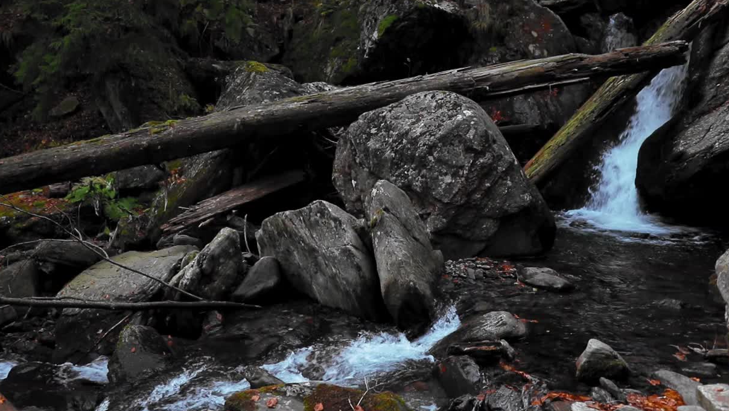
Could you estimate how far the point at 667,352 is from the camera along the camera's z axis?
467 cm

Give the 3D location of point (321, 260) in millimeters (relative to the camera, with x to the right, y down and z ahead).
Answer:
(-494, 626, 6137)

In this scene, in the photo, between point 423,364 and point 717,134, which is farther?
point 717,134

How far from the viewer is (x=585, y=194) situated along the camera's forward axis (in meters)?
10.5

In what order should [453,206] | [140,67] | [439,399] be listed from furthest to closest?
[140,67] > [453,206] > [439,399]

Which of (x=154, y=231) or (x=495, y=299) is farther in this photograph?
(x=154, y=231)

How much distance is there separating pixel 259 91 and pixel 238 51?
533 cm

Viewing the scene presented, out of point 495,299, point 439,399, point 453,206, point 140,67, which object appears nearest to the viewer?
point 439,399

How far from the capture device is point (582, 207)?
10.5 m

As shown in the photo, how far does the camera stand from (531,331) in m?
5.22

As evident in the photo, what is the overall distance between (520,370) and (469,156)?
3557 millimetres

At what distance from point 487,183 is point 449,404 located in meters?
3.86

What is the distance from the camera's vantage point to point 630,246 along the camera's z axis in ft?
26.3

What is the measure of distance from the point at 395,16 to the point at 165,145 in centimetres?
594

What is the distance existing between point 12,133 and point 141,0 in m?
6.44

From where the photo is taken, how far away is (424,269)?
5.98 meters

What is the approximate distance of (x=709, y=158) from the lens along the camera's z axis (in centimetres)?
796

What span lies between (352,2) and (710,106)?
881 cm

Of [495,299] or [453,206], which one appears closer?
[495,299]

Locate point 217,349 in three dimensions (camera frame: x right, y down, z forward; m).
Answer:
(-1.55, 1.51, 5.65)

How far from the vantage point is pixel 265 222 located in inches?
272

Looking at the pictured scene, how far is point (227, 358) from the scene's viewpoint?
543cm

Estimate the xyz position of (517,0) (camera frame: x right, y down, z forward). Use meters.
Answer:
(3.47, -4.65, 12.15)
